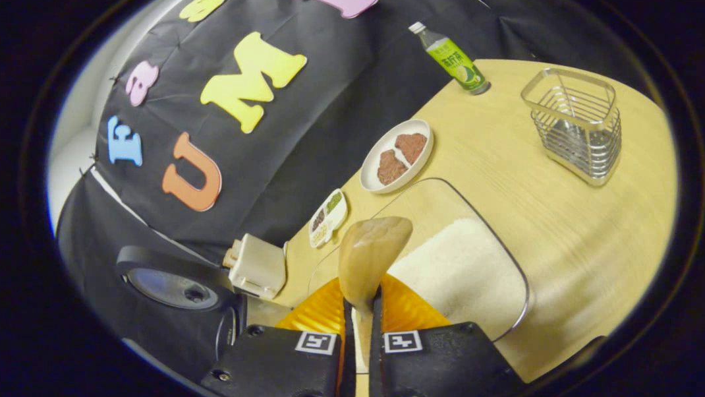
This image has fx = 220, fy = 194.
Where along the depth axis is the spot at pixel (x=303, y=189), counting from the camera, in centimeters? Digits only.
74.3
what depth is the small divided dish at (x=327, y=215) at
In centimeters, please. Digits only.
56.8
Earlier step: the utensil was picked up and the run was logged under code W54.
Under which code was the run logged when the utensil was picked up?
The run was logged under code W54.
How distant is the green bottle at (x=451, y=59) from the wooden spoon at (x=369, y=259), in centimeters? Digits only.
42.1
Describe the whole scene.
A gripper holds a wooden spoon over a light wooden table, near a clear container of white, grainy-looking contents. Also on the table are a plate with brown pieces of food, a small divided dish, a bottle with a green label, a wire basket and a cream-coloured box. Colourful letters are fixed to black fabric beside the table.
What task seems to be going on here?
Scooping with a wooden spoon
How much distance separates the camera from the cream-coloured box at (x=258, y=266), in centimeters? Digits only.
51.5
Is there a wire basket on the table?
Yes, a metal wire basket stands on the table.
